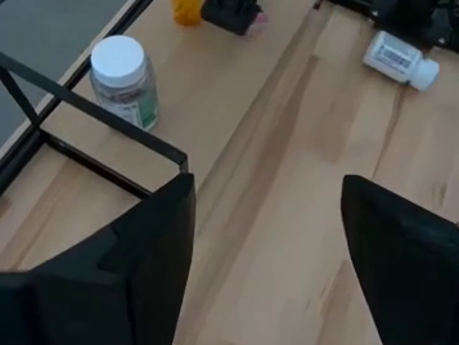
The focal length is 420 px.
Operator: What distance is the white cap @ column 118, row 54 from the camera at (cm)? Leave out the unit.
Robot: 39.3
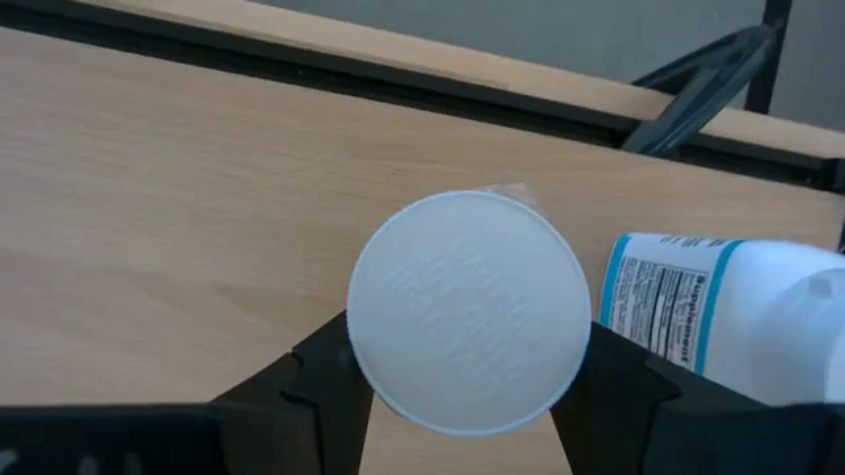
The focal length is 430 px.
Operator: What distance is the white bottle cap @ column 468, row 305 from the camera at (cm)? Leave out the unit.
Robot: 7.9
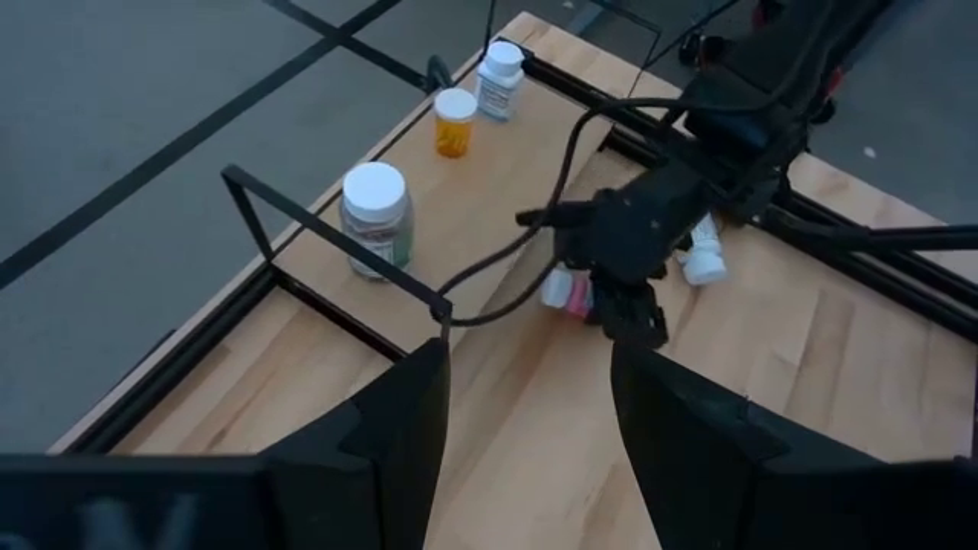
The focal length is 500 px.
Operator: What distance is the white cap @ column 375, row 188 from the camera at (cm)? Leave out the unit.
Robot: 39.7
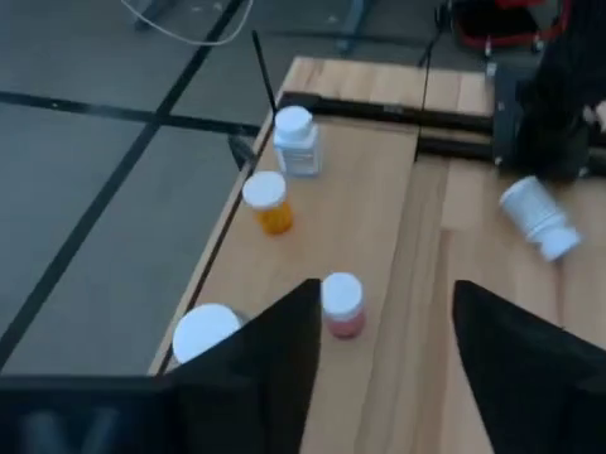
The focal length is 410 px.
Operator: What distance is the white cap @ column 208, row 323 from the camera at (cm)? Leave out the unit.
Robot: 29.6
